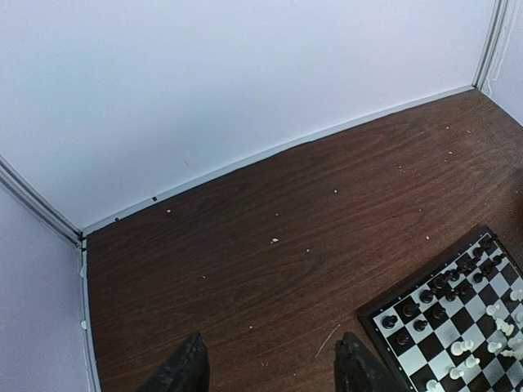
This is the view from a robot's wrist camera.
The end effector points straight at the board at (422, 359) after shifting 19.8cm right and 21.5cm down.
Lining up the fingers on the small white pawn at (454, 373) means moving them 24.1cm right and 22.2cm down.
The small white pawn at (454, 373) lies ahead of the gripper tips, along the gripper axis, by 8.3cm.
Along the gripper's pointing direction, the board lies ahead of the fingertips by 11.3cm.
